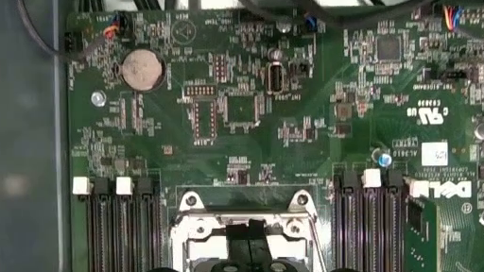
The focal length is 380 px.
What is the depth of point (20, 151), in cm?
15.4
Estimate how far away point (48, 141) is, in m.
0.18
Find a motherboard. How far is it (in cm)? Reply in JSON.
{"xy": [373, 144], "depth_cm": 18.7}
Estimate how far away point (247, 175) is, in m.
0.19
